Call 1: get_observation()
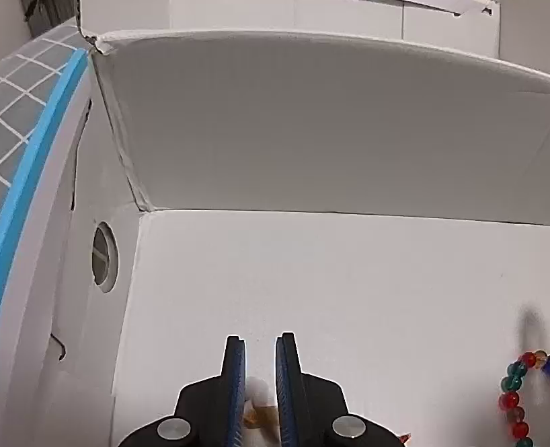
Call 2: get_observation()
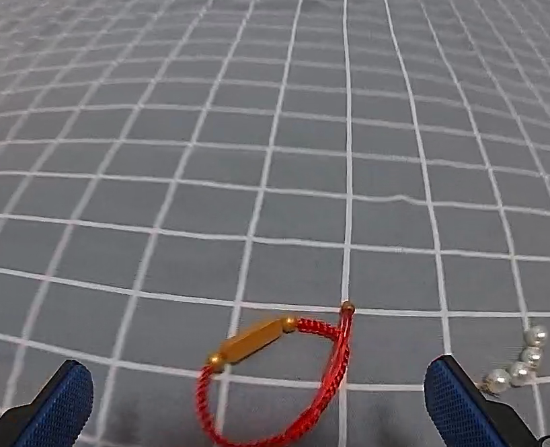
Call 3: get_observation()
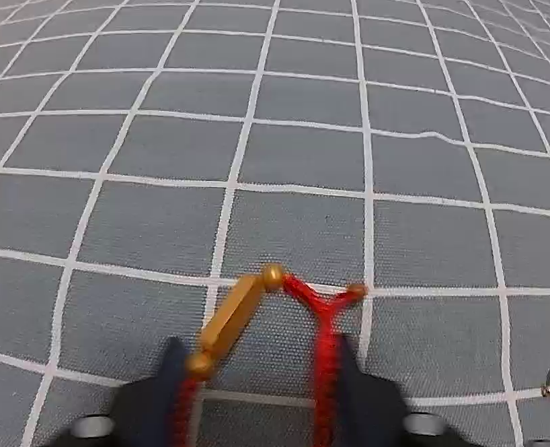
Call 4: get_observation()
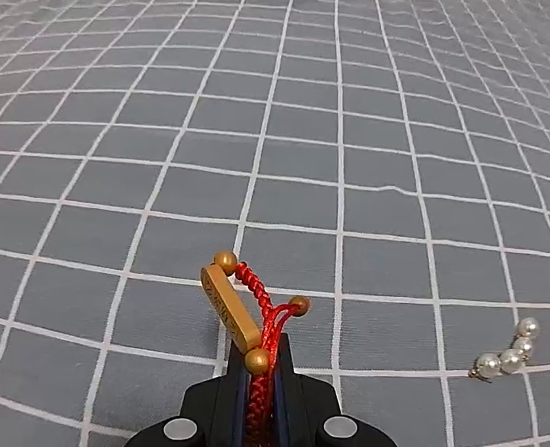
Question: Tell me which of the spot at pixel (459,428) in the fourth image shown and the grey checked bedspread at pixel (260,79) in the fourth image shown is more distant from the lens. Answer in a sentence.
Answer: The grey checked bedspread at pixel (260,79) in the fourth image shown is farther.

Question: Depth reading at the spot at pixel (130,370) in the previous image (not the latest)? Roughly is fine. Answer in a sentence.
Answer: That's 11 centimetres.

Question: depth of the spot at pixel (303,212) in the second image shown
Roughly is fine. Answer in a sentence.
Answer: I'd estimate 23 centimetres.

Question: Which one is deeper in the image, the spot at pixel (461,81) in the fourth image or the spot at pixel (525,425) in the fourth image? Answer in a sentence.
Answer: The spot at pixel (461,81) in the fourth image lies farther out.

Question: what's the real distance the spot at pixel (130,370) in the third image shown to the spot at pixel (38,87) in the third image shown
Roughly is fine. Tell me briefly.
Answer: Just about 16 centimetres.

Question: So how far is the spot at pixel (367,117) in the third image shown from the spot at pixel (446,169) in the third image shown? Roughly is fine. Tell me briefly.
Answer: Roughly 4 centimetres.

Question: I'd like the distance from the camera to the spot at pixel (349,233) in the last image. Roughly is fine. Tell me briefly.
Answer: Approximately 21 centimetres.

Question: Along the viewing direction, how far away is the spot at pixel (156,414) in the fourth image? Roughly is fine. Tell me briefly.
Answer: Estimated at 15 centimetres.

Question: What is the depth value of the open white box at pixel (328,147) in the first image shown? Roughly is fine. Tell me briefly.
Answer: About 21 centimetres.

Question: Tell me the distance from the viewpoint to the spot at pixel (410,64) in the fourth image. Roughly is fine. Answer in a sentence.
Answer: It's 35 centimetres away.

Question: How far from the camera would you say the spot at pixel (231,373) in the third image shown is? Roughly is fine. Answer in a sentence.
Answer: The depth is 11 centimetres.

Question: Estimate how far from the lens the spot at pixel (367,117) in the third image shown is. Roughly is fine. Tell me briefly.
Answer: Looks like 18 centimetres.

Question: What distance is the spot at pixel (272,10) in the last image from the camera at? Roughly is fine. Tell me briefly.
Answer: Roughly 39 centimetres from the viewpoint.

